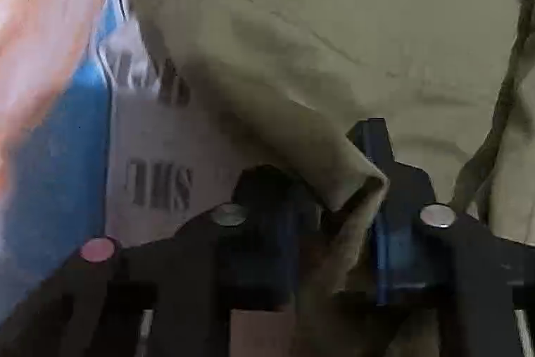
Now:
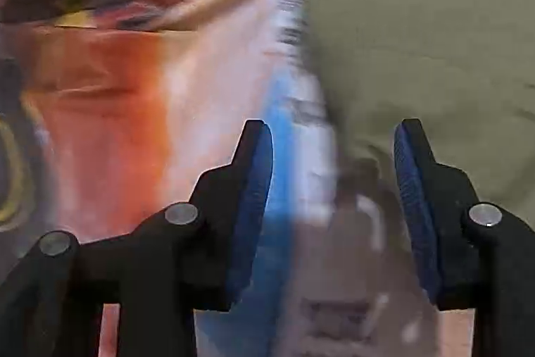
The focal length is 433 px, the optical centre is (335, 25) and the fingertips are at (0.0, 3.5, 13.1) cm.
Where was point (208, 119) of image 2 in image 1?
[23, 60]
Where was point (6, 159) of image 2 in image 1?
out of view
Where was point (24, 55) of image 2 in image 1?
out of view
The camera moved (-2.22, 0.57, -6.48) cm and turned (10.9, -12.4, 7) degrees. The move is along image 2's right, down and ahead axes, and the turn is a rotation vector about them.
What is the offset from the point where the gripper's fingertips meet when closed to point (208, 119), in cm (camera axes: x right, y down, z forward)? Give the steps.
Match in image 1: (23, 60)
Lens distortion: too large to triangulate
Estimated depth ≈ 23.3 cm
Right of the camera ≈ -7.2 cm
Down from the camera ≈ 5.3 cm
From the fingertips = (right, down, depth) - fingertips = (-7.2, 5.3, 23.3) - (0.0, 3.5, 13.1) = (-7.2, 1.8, 10.2) cm
If I closed now, would that point be between the fingertips? no
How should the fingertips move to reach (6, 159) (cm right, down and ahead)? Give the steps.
Match in image 1: out of view, so can't triangulate
Estimated depth ≈ 18.5 cm
Right of the camera ≈ -18.8 cm
Down from the camera ≈ 7.6 cm
From the fingertips = (right, down, depth) - fingertips = (-18.8, 7.6, 18.5) - (0.0, 3.5, 13.1) = (-18.8, 4.1, 5.4) cm
If I closed now, would that point be between the fingertips? no
